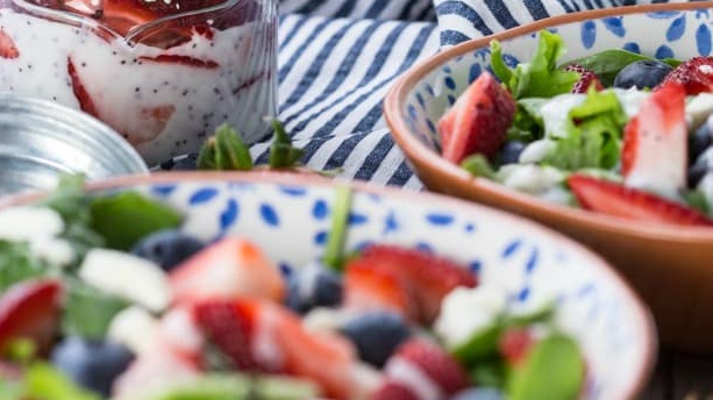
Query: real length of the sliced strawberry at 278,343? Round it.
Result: The estimated length of the sliced strawberry at 278,343 is 4 cm.
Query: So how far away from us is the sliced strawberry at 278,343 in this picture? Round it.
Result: The distance between the lens and the sliced strawberry at 278,343 is 60 cm.
